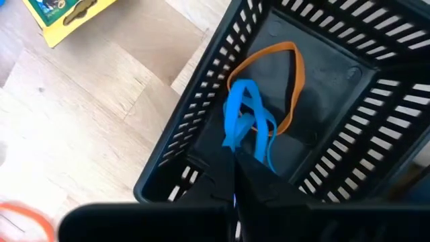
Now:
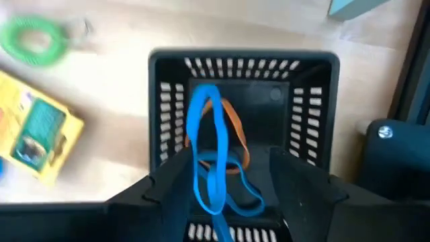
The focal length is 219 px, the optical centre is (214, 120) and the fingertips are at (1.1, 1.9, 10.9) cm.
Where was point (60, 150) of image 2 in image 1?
[85, 11]
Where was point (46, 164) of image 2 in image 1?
[59, 19]
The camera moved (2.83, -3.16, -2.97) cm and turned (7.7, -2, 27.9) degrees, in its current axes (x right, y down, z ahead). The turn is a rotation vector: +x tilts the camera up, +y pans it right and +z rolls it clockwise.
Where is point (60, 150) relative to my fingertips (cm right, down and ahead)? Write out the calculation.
In image 1: (85, 11)
Lens distortion: small
Without the rotation = (85, 11) rotated by (-7.7, 2, -27.9) degrees = (72, 112)
Shift in y = 112 − 150 = -38 px
Pixels from centre = 112 − 120 = -8 px
Depth = (focal length × move down − pixels from centre × move ahead) ÷ shift = (219 × (-3.16) − (-8) × (-2.97)) ÷ (-38) = (-692.04 − 23.76) ÷ (-38) = -715.8 ÷ (-38) = 18.8 cm
Right of the camera = (x − centre x) × depth ÷ focal length = (60 − 214) × 18.8 ÷ 219 = -13.2 cm
Down from the camera = (y − centre y) × depth ÷ focal length = (150 − 120) × 18.8 ÷ 219 = 2.6 cm
From the fingertips = (right, down, depth) − fingertips = (-13.2, 2.6, 18.8) − (1.1, 1.9, 10.9) = (-14.3, 0.7, 7.9) cm
If I closed now, would that point be between the fingertips? no
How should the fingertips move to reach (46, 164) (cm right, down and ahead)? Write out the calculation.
In image 1: (59, 19)
Lens distortion: small
Without the rotation = (59, 19) rotated by (-7.7, 2, -27.9) degrees = (53, 130)
Shift in y = 130 − 164 = -34 px
Pixels from centre = 130 − 120 = 10 px
Depth = (focal length × move down − pixels from centre × move ahead) ÷ shift = (219 × (-3.16) − 10 × (-2.97)) ÷ (-34) = (-692.04 − (-29.7)) ÷ (-34) = -662.34 ÷ (-34) = 19.5 cm
Right of the camera ≈ -15.2 cm
Down from the camera ≈ 4.0 cm
From the fingertips = (right, down, depth) − fingertips = (-15.2, 4.0, 19.5) − (1.1, 1.9, 10.9) = (-16.3, 2.1, 8.6) cm
If I closed now, would that point be between the fingertips? no
